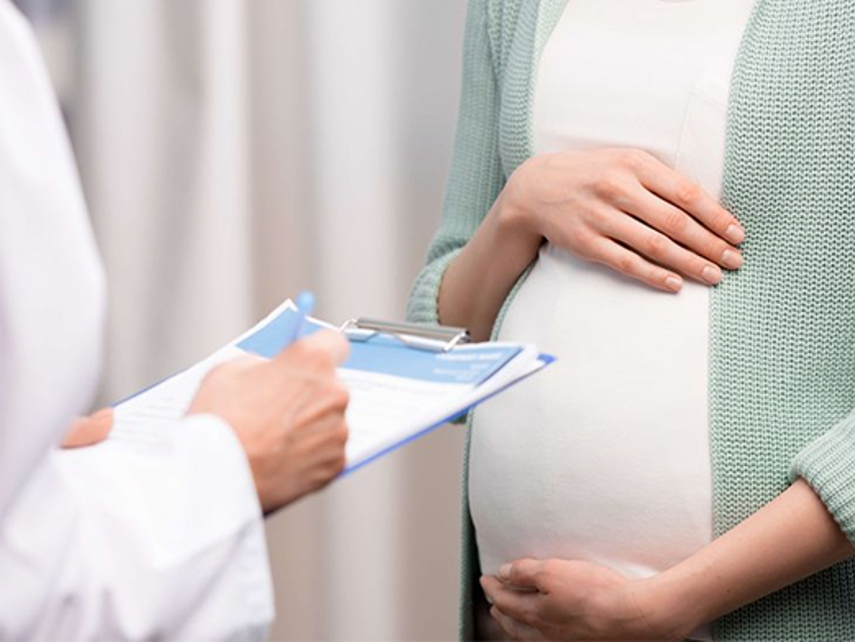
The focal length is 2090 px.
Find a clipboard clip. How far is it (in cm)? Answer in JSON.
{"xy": [407, 334], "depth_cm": 126.8}
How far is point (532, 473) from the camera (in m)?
1.394
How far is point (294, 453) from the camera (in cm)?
115.0
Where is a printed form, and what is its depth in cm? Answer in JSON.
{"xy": [370, 380], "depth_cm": 123.6}
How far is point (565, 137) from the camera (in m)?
1.452
